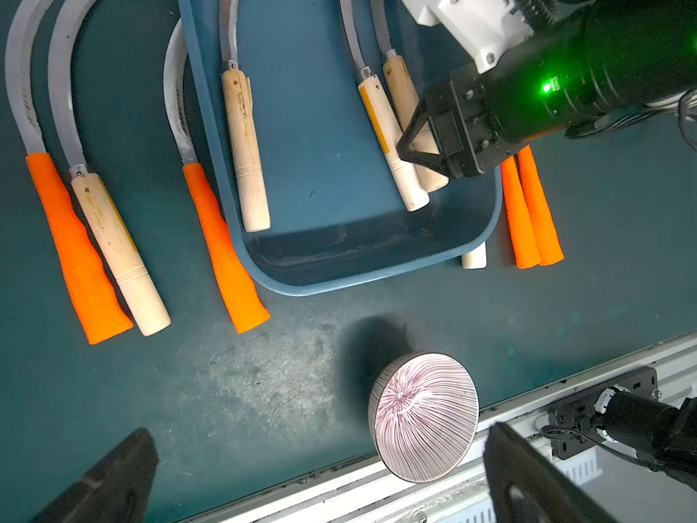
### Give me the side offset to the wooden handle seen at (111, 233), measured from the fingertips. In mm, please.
154 mm left

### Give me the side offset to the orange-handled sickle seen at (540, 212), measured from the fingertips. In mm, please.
270 mm right

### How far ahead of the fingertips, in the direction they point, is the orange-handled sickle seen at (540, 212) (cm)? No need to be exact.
30 cm

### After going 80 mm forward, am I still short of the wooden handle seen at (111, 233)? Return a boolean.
True

